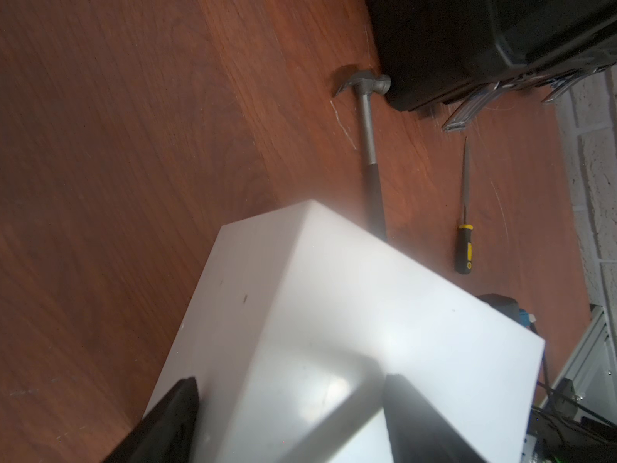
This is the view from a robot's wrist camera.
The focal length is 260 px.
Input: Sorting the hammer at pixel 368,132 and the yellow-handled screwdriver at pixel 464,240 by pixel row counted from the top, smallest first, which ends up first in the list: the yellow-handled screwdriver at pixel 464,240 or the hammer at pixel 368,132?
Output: the hammer
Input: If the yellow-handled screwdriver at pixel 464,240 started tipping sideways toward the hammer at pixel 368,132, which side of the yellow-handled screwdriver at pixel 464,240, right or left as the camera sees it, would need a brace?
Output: left
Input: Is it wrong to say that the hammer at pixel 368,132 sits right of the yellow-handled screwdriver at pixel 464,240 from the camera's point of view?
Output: yes
